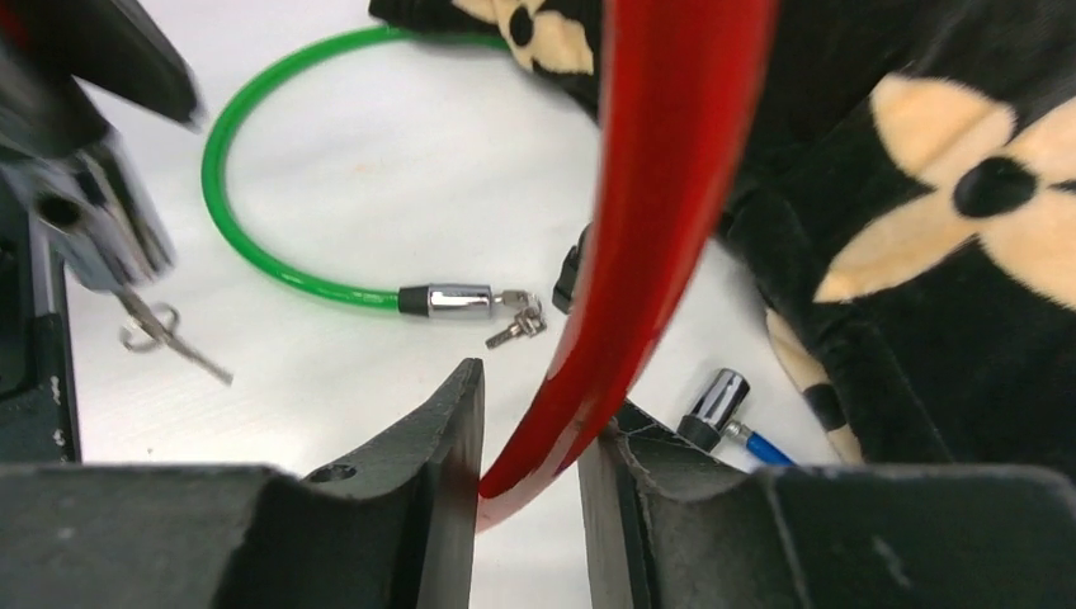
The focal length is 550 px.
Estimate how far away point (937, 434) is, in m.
0.26
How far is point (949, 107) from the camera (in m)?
0.26
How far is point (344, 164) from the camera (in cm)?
41.7
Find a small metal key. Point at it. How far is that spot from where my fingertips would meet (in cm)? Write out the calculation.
Where the fingertips would meet: pixel (529, 368), depth ≈ 15.0 cm
Small metal key: pixel (528, 324), depth ≈ 35.6 cm
Forward = object depth - fingertip depth = 35.6 - 15.0 = 20.6 cm
Right of the fingertips ≈ -0.3 cm
Down from the fingertips ≈ -0.5 cm
Straight-line distance = sqrt(forward^2 + right^2 + down^2) = sqrt(20.6^2 + (-0.3)^2 + (-0.5)^2) = 20.6 cm
